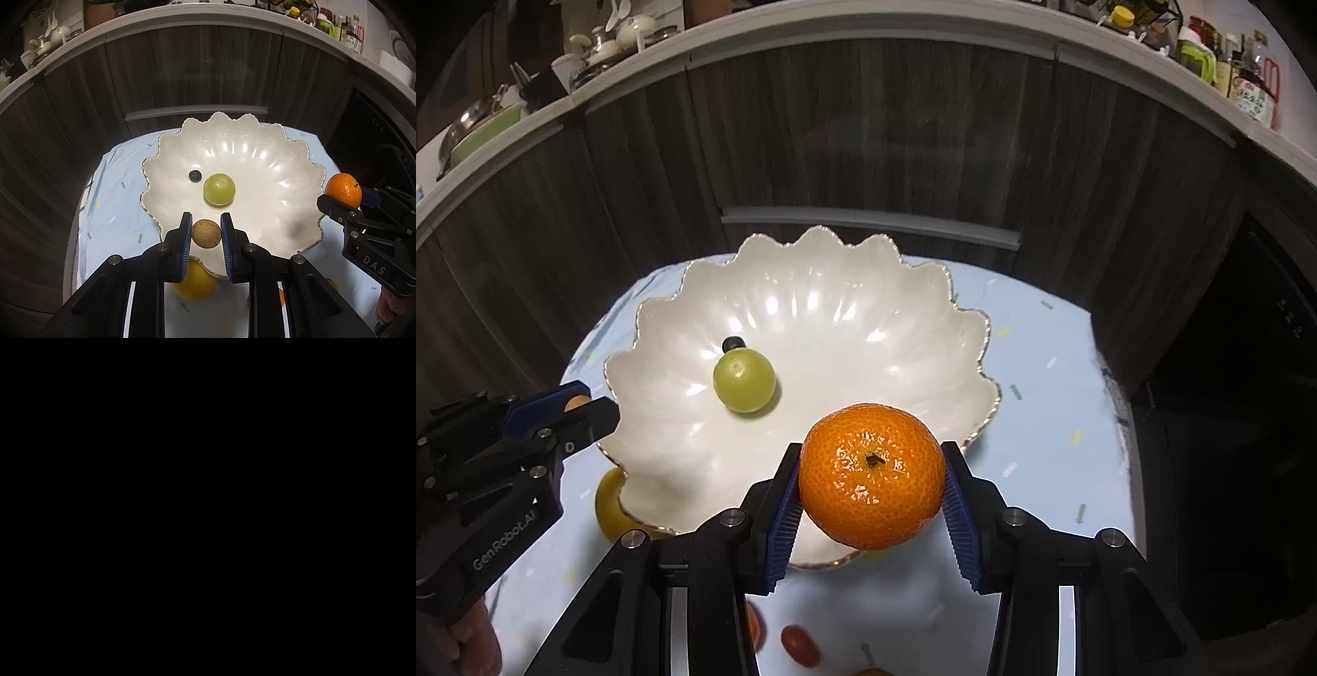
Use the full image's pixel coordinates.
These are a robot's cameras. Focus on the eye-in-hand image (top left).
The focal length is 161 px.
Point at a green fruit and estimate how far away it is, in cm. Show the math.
Pixel: (219, 190)
Edge pixels: (202, 190), (235, 190)
Size in pixels = 235 − 202 = 33 px
Physical size ≈ 4.7 cm
Distance = focal length × physical size / size in pixels = 161 × 4.7 / 33 = 22.9 cm
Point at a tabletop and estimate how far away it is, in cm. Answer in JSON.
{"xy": [114, 208], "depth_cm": 24.2}
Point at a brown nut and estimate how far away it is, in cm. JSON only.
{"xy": [206, 233], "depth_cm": 10.4}
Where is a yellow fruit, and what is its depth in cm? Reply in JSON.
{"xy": [194, 286], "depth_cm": 14.0}
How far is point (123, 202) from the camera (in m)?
0.250
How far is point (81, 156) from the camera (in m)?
0.677
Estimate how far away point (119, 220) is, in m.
0.229
